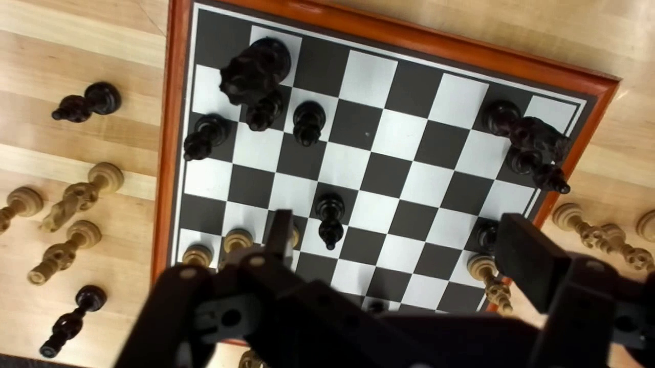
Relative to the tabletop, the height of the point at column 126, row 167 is 0.000 metres.
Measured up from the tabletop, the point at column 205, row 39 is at 0.018 metres.
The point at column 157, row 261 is 0.015 metres above the tabletop.
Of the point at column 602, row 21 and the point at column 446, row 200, the point at column 446, row 200 is higher.
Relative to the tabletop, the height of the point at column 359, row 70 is 0.019 metres.
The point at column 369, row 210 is 0.021 metres above the tabletop.
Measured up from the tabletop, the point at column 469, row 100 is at 0.020 metres.
